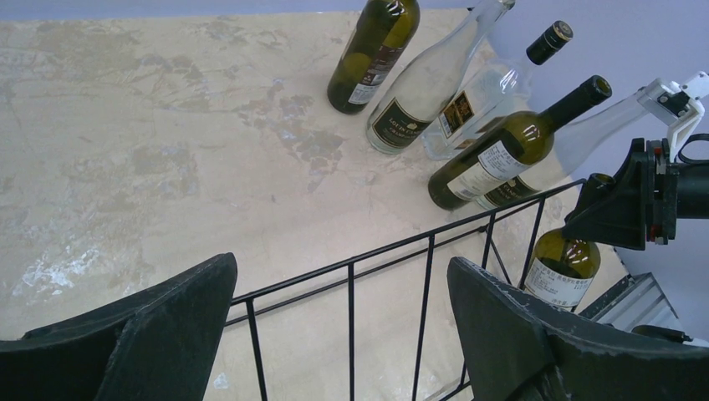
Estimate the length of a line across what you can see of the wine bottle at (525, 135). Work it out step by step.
Actual size ≈ 28.6 cm
Edges: (431, 196), (608, 83)
Size in the image = sqrt((608 - 431)^2 + (196 - 83)^2) = 210 px
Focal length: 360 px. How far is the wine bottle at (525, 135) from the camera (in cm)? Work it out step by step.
Depth = focal length * actual size / size in the image = 360 * 28.6 / 210 = 49.0 cm
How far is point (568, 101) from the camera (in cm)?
40.5
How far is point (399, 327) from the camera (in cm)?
50.7
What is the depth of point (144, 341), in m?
0.081
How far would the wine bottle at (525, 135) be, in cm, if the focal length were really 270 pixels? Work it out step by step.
Depth = focal length * actual size / size in the image = 270 * 28.6 / 210 = 36.8 cm
